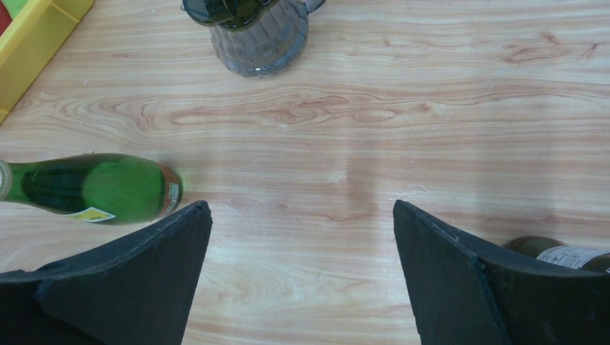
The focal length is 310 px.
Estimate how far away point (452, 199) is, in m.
0.308
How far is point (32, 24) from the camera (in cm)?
35.3
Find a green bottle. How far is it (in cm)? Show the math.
Location: (102, 188)
Opposite edges: (91, 154), (91, 221)
Span in pixels = 221 − 154 = 67 px
Physical span ≈ 5.5 cm
Distance = focal length × physical span ÷ span in pixels = 310 × 5.5 ÷ 67 = 25.4 cm
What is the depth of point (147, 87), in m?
0.377
